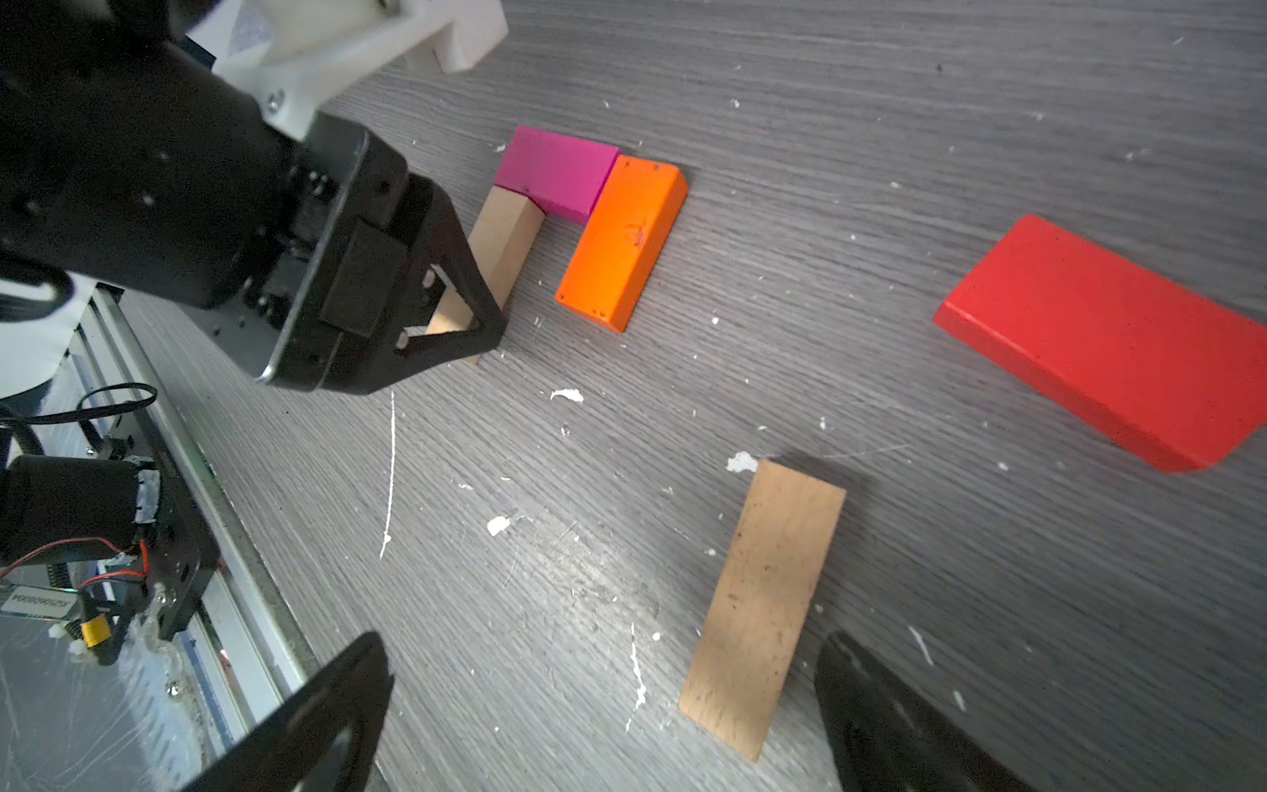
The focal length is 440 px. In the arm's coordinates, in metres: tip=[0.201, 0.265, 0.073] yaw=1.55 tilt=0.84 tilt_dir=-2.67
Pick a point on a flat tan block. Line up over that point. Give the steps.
Flat tan block: pixel (760, 612)
Where the gripper would land: (698, 606)
Error right in the image: about 0.023 m
Error up in the image: about 0.002 m
Image right, in the arm's axes = (cos(yaw), sin(yaw)) = (cos(1.55), sin(1.55)) = (0.021, 1.000)
Image up, in the arm's axes = (-sin(yaw), cos(yaw)) = (-1.000, 0.021)
Move = error right * image right + error up * image up = 0.023 * (0.021, 1.000) + 0.002 * (-1.000, 0.021) = (-0.002, 0.023) m
Goal = tip + move = (0.201, 0.265) + (-0.002, 0.023) = (0.199, 0.288) m
Distance to move = sqrt((-0.002)^2 + 0.023^2) = 0.023 m
Lined up before the move (within 0.02 m)? 0.023 >= 0.02, so no
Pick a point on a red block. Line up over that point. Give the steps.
Red block: pixel (1110, 344)
Where the gripper would land: (698, 606)
Error right in the image: about 0.107 m
Error up in the image: about 0.064 m
Image right, in the arm's axes = (cos(yaw), sin(yaw)) = (cos(1.55), sin(1.55)) = (0.021, 1.000)
Image up, in the arm's axes = (-sin(yaw), cos(yaw)) = (-1.000, 0.021)
Move = error right * image right + error up * image up = 0.107 * (0.021, 1.000) + 0.064 * (-1.000, 0.021) = (-0.062, 0.108) m
Goal = tip + move = (0.201, 0.265) + (-0.062, 0.108) = (0.139, 0.373) m
Distance to move = sqrt((-0.062)^2 + 0.108^2) = 0.125 m
Lined up before the move (within 0.02 m)? 0.125 >= 0.02, so no
